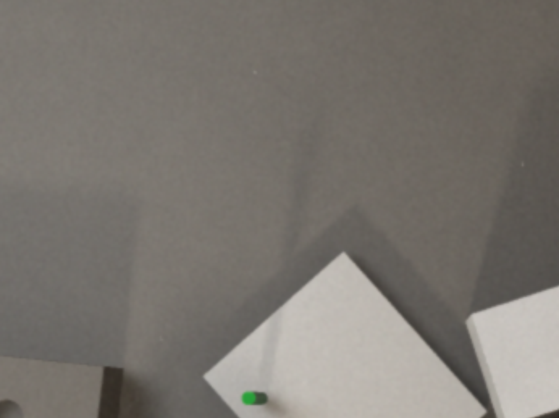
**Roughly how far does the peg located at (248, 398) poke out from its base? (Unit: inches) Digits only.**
2.6

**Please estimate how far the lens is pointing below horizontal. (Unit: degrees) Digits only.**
81

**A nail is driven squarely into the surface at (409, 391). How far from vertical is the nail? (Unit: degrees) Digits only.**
0

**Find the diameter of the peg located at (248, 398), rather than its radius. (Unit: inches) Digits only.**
0.3

